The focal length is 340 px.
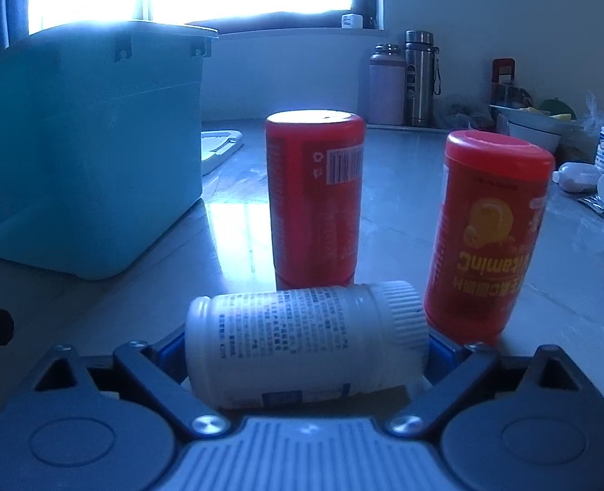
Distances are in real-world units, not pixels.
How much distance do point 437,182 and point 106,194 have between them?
0.344m

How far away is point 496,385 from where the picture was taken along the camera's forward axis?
2.94 inches

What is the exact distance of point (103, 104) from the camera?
16.7 cm

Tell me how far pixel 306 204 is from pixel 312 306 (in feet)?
0.197

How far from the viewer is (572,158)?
45.2 cm

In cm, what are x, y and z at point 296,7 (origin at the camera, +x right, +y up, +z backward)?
(-2.2, 70.4, -82.9)

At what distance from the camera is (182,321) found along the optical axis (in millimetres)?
184

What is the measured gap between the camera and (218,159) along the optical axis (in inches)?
17.85

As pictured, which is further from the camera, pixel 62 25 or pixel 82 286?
pixel 82 286

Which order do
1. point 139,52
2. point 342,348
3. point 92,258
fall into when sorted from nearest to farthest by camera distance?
1. point 342,348
2. point 139,52
3. point 92,258

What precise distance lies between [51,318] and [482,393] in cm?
24.0

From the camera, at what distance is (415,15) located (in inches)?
25.48

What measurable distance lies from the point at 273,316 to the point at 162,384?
0.147 feet

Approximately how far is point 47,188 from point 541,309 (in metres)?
0.326

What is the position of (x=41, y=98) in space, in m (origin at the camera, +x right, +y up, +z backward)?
(-0.146, 0.081, -0.133)

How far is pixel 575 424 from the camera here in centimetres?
4.1

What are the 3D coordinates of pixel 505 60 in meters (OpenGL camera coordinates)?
(0.493, 0.453, -0.629)

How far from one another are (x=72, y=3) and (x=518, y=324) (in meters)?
1.531

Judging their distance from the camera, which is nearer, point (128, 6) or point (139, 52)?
point (139, 52)

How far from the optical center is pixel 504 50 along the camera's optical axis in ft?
2.104

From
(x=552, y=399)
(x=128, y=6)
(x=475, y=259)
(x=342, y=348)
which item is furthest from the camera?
(x=128, y=6)

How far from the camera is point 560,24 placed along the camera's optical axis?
56.5 centimetres

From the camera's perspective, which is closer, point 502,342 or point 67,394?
point 67,394
